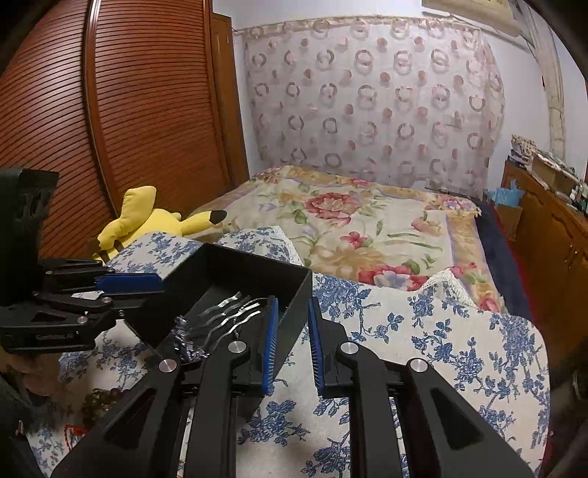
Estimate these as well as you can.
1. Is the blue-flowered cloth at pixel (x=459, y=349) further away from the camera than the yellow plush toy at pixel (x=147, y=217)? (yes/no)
No
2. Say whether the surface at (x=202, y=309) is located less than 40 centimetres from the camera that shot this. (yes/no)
Yes
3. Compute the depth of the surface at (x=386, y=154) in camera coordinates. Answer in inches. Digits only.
66.2
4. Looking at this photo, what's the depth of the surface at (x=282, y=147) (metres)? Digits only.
2.029
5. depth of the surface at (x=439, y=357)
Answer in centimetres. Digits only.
15.7
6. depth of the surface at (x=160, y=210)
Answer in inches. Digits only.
25.6
